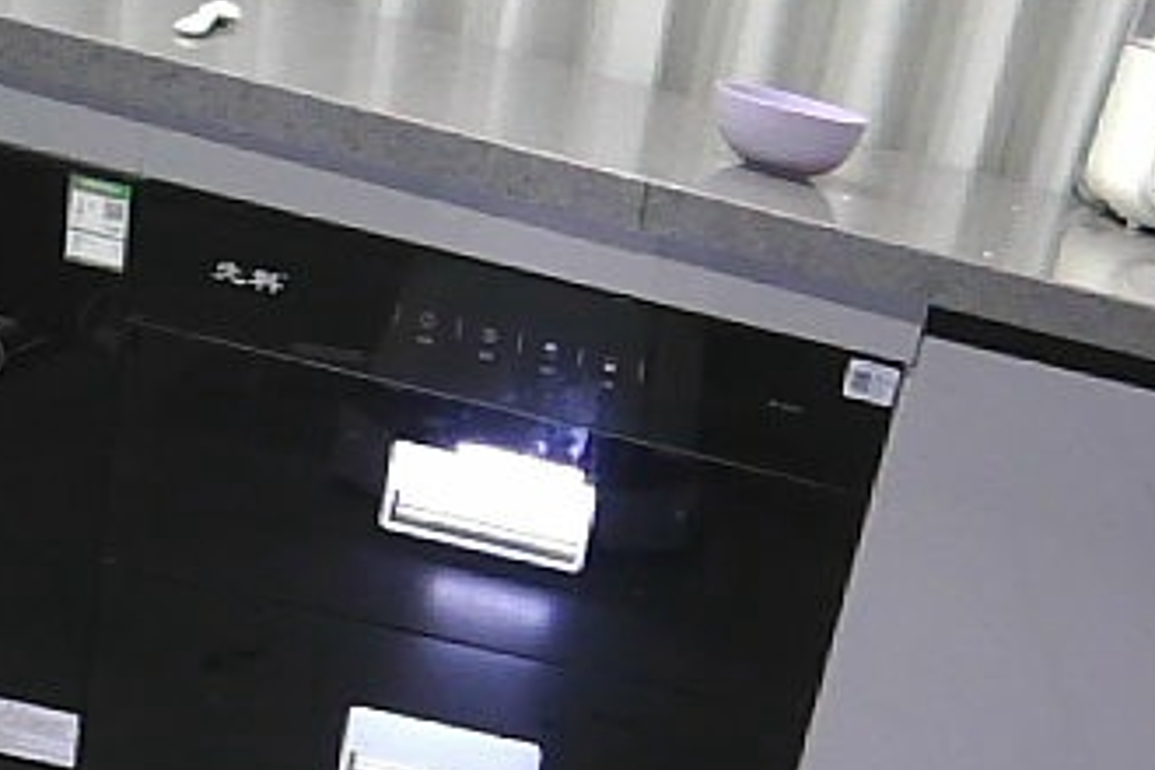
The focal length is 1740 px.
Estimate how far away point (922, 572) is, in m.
1.424
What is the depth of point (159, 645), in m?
1.459
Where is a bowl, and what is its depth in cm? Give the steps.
Pixel: (789, 134)
Endpoints: (716, 111), (850, 152)
Size in pixels = √((850 − 716)² + (152 − 111)²) = 140 px
Physical size ≈ 11.7 cm
Depth = focal length × physical size ÷ size in pixels = 1740 × 11.7 ÷ 140 = 145.4 cm
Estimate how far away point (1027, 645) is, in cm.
144.8
